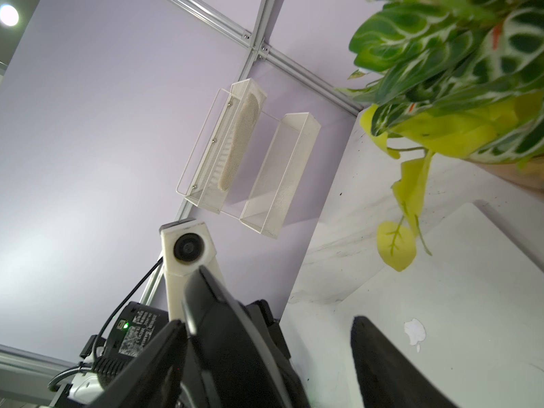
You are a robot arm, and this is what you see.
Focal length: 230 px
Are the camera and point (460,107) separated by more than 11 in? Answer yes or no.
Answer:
no
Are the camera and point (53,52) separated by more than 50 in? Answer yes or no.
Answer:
no
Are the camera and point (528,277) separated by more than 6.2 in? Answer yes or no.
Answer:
yes
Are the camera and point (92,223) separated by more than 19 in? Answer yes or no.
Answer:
yes
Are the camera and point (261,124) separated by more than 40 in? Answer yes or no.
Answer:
no
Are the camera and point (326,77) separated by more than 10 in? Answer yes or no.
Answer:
yes
